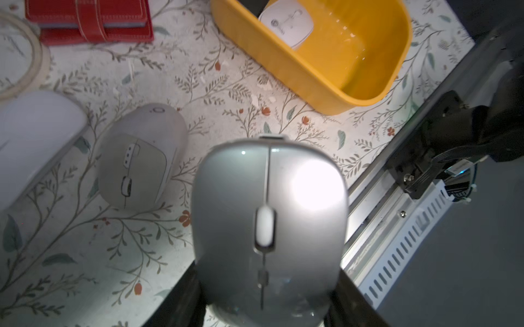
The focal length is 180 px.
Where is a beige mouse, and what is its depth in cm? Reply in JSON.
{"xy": [141, 159], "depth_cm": 16.5}
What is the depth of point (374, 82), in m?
0.23
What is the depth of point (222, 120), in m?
0.23
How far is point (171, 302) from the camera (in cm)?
5.7
